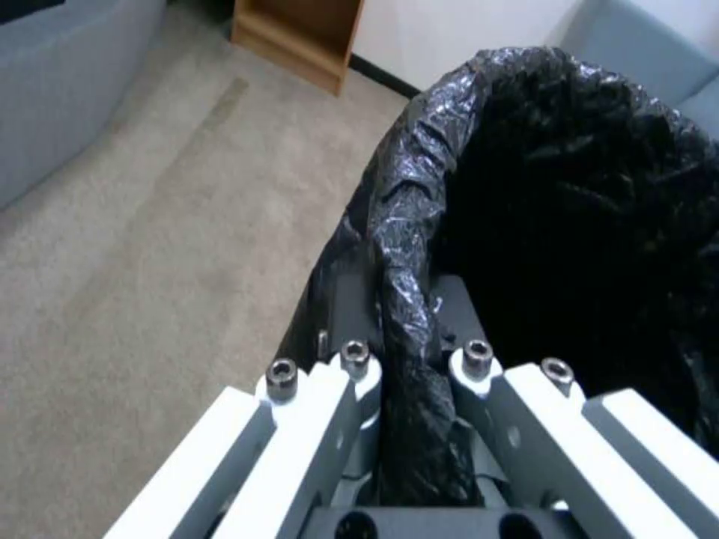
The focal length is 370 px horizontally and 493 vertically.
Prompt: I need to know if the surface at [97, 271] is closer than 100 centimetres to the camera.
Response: yes

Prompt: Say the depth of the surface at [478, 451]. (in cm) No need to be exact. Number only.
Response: 9

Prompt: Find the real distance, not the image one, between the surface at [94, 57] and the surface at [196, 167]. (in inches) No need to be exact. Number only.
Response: 8

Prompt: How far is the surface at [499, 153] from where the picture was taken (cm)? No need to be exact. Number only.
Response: 18

